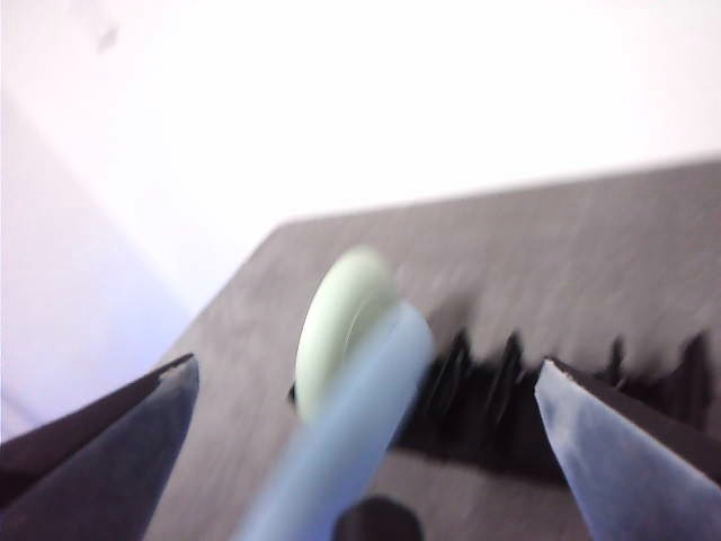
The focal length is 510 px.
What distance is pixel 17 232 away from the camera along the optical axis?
1.370 m

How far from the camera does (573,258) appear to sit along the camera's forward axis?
0.665m

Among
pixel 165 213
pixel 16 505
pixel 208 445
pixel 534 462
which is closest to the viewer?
pixel 16 505

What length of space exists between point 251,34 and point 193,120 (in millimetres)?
277

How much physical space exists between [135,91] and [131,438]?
1163 millimetres

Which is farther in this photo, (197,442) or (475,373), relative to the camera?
(197,442)

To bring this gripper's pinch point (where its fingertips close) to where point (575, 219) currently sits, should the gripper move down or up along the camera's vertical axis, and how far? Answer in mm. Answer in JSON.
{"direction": "up", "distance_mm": 97}

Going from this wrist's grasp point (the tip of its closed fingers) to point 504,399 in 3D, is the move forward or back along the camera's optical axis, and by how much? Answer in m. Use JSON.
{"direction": "forward", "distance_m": 0.381}

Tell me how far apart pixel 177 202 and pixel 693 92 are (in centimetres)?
111.3

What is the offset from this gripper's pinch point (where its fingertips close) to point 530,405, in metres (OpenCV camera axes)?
(0.162, 0.112, 0.381)

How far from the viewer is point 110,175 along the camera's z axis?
134.4 centimetres

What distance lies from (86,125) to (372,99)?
2.598ft

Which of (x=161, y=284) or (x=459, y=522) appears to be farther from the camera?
(x=161, y=284)

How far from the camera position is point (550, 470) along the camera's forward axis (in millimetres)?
448

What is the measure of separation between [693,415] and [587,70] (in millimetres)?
492

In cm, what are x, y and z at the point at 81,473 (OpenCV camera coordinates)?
(-4.7, 3.4, 8.4)

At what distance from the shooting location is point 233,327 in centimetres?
90.9

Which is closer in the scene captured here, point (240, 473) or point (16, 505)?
point (16, 505)

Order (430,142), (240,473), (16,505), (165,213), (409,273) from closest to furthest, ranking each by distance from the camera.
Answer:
1. (16,505)
2. (240,473)
3. (409,273)
4. (430,142)
5. (165,213)

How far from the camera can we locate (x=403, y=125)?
869 mm

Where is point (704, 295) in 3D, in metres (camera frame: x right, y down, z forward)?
(0.353, 0.028, 0.537)

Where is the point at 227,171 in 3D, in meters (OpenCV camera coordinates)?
(-0.321, -0.218, 1.144)

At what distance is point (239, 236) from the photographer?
128.9 centimetres

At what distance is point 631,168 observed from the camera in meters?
0.749

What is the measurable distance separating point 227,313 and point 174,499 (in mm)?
377

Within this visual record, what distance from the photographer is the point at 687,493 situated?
8.1cm

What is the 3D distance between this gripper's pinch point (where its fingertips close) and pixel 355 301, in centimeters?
37.0
